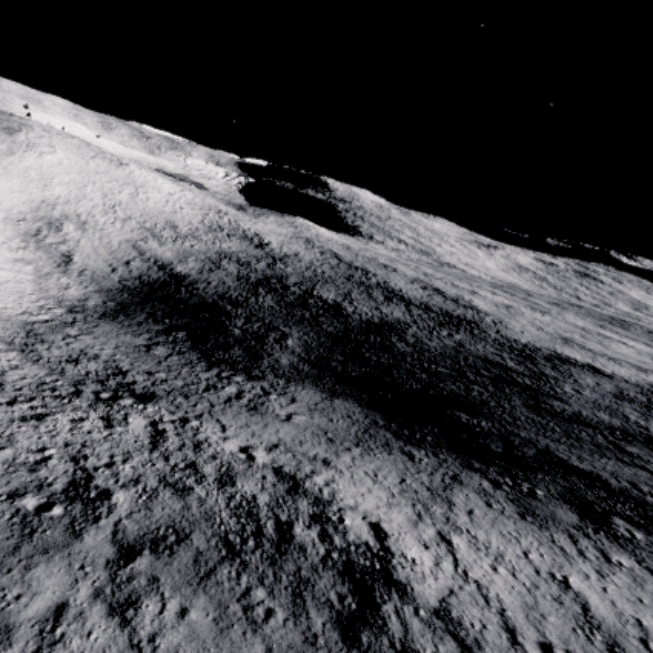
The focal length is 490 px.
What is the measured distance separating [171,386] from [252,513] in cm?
1838

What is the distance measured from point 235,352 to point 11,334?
18995 millimetres

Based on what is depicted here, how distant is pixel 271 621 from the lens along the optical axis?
13.2 metres

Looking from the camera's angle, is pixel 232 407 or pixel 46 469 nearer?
pixel 46 469

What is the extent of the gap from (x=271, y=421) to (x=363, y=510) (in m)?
11.5

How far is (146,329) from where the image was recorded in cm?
5013

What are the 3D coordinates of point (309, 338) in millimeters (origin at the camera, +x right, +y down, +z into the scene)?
(-2035, 1157, 56793)

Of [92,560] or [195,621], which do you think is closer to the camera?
[195,621]

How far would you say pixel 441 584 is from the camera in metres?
17.1

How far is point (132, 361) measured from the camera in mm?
39197

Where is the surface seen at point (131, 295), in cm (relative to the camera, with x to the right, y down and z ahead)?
(-2472, -407, 6129)

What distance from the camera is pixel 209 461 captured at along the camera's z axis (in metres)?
22.7

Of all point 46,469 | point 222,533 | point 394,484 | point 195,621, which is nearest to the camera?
point 195,621

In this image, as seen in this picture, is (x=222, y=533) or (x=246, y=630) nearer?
(x=246, y=630)

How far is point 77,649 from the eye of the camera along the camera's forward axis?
1077cm

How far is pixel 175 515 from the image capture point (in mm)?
17138

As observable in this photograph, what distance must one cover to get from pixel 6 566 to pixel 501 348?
63.5m

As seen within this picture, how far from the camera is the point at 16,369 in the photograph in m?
29.4

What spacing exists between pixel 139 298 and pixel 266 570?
5164 centimetres

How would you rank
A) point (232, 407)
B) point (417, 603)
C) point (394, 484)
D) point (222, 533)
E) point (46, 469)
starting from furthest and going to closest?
point (232, 407)
point (394, 484)
point (46, 469)
point (222, 533)
point (417, 603)

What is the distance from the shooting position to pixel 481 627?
1530 centimetres

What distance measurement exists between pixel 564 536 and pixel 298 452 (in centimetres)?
1268

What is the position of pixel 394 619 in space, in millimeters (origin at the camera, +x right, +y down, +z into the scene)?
(1814, 7925, 14640)
